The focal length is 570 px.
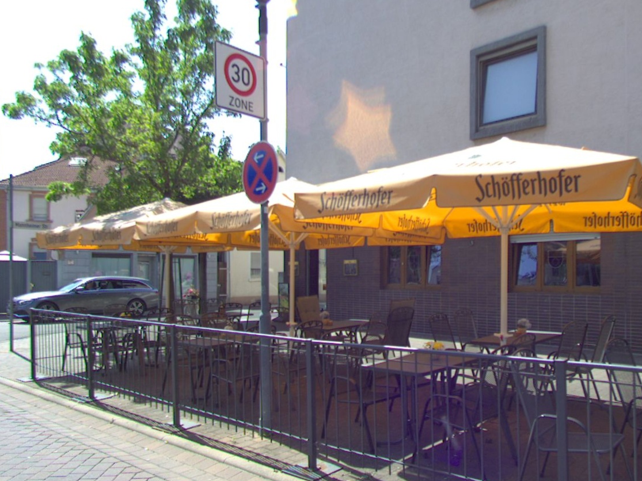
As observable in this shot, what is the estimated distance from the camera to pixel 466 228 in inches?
298

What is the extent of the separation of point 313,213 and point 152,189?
8.58m

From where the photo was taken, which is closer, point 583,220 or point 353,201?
point 353,201

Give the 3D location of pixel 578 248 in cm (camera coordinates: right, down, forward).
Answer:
(777, 23, 1674)

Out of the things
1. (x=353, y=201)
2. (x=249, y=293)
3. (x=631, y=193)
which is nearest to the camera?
(x=631, y=193)

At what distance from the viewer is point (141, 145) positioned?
11188 millimetres

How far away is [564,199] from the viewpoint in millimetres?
3887

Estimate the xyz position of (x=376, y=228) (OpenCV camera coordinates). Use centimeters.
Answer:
(65, -13, 654)

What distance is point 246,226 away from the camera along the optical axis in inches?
236

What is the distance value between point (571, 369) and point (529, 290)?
124 inches

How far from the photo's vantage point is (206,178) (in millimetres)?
13149

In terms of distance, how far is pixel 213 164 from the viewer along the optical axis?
46.9 ft

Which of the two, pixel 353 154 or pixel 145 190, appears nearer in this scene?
pixel 145 190

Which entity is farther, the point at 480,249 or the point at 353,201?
the point at 480,249

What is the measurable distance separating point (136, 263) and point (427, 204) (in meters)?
23.0

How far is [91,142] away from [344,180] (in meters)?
8.01

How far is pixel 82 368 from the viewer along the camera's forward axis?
969cm

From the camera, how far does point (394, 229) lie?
6.82 m

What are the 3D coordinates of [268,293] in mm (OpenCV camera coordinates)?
(-2685, 2645, 29808)

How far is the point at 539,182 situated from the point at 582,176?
0.96 feet

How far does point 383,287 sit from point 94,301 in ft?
35.9

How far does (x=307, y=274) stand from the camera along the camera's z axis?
1668 cm

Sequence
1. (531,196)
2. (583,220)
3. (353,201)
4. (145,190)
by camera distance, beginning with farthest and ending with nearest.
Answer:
(145,190) → (583,220) → (353,201) → (531,196)
